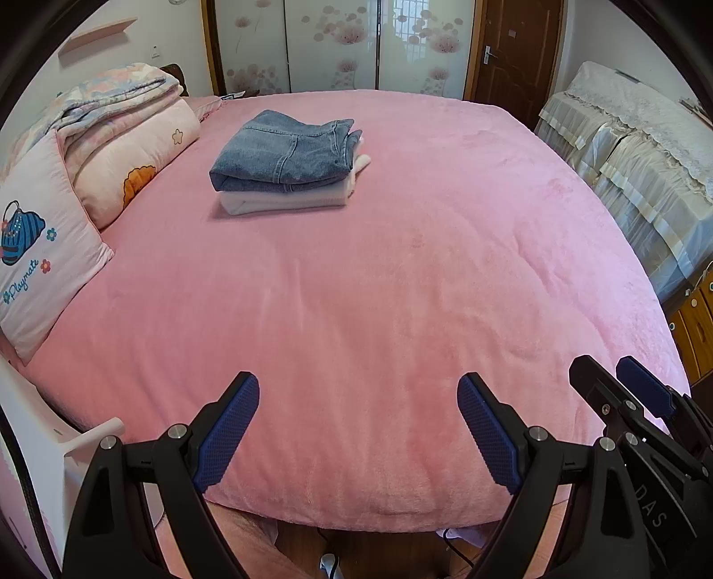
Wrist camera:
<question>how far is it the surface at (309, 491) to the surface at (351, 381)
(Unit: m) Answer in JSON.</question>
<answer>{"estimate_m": 0.110}</answer>
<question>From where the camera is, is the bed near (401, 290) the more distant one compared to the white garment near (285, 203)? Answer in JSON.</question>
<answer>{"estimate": false}</answer>
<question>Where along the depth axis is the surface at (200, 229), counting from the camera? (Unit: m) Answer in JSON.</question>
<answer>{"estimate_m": 0.407}</answer>
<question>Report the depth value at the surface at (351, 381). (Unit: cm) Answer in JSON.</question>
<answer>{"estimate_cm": 24.9}</answer>
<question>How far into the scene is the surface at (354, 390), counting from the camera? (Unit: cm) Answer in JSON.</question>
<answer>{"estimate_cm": 24.4}</answer>
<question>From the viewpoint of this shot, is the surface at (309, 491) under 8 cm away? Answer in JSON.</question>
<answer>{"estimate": false}</answer>
